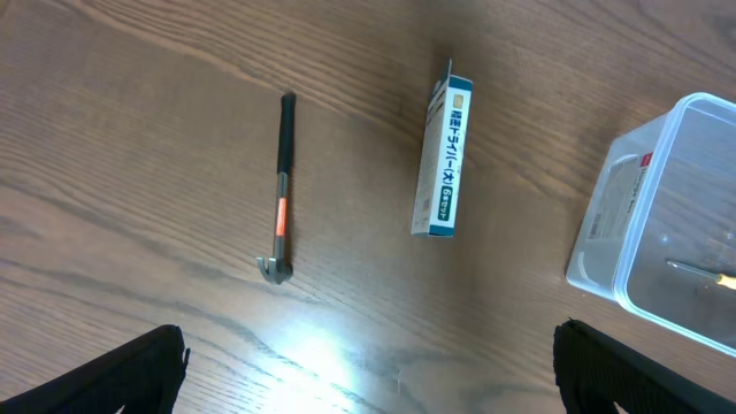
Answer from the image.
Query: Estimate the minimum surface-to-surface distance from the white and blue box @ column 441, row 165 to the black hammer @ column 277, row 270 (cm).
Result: 11.1
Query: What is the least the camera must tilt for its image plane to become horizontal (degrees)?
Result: 6
